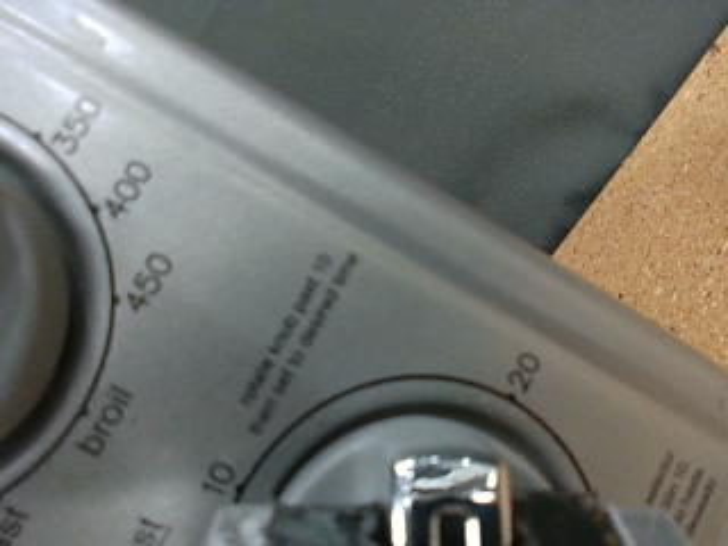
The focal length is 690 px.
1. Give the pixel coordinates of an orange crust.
I'd need a view that shows the orange crust, and this one doesn't.
2. Camera distance of the timer knob seen at column 365, row 453? Reply in plain English.
It's roughly 7.4 centimetres from the lens.
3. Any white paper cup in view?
no
4. How far is pixel column 105, row 280 from where the picture was taken? Reply in plain English.
Around 7.1 centimetres.
